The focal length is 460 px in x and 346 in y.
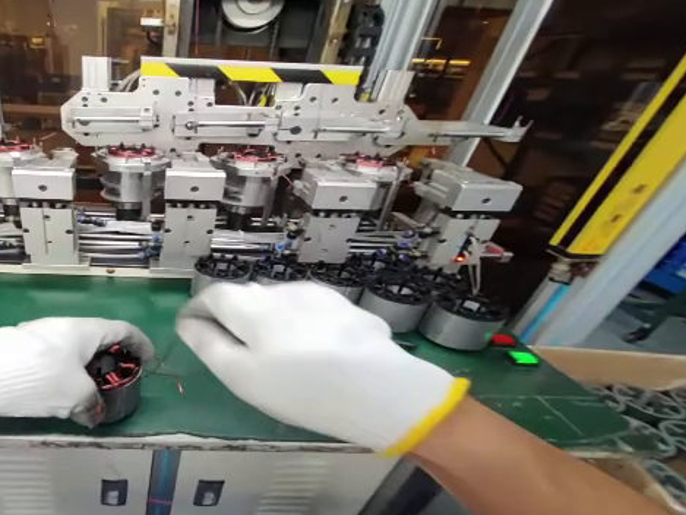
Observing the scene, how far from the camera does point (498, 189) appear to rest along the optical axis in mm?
577

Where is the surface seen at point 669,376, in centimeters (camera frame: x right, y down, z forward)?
(37.1, 19.7, 75.7)

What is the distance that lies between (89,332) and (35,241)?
24.4 cm

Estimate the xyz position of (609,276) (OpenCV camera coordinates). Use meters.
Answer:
(0.263, 0.030, 0.643)

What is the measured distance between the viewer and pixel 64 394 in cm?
22.8

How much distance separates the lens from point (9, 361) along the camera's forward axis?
21.5 cm

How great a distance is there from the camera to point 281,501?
2.721 feet

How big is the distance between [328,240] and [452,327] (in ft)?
0.552

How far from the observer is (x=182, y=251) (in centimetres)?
49.8

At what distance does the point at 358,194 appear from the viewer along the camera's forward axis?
0.527 meters

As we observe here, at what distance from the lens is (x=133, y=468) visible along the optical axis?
66.3 cm

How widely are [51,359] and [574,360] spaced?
25.56 inches

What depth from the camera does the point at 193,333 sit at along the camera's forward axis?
223 mm

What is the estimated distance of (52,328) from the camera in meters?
0.245

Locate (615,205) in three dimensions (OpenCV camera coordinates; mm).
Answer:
(238, -64, 575)
